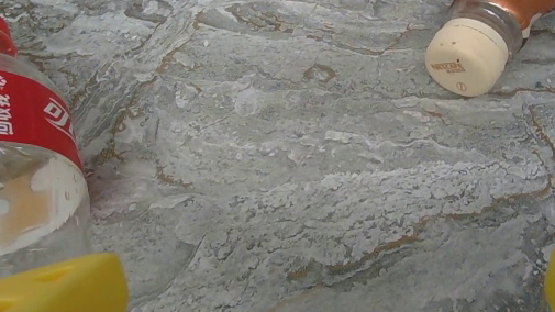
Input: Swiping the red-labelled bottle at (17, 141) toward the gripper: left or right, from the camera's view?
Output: Right.
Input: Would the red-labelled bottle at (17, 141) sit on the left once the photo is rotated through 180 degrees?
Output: No.
